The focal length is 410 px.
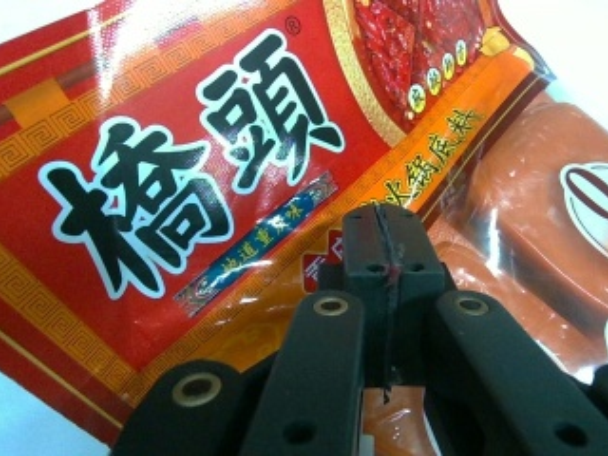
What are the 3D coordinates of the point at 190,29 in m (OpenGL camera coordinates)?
(-0.031, 0.054, -0.115)

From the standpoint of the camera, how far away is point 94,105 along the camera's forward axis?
10.6cm

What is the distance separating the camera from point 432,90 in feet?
0.448

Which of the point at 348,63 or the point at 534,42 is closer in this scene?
the point at 348,63

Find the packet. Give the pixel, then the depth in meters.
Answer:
(171, 190), 0.106 meters

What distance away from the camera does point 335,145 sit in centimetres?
12.1

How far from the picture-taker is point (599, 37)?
17.5cm

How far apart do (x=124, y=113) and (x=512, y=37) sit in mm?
145

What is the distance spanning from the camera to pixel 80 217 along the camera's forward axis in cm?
10.3

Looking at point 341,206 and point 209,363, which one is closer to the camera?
point 209,363

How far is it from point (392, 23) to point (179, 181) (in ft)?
0.293

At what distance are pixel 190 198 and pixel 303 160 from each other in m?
0.034

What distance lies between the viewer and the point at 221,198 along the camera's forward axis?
11.1 centimetres

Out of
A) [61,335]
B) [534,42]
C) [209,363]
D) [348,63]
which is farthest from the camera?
[534,42]

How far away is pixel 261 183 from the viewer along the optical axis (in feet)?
0.378

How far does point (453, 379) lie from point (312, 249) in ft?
0.153

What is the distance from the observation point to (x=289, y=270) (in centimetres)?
10.0

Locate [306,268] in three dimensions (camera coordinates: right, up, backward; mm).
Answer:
(1, -10, -102)
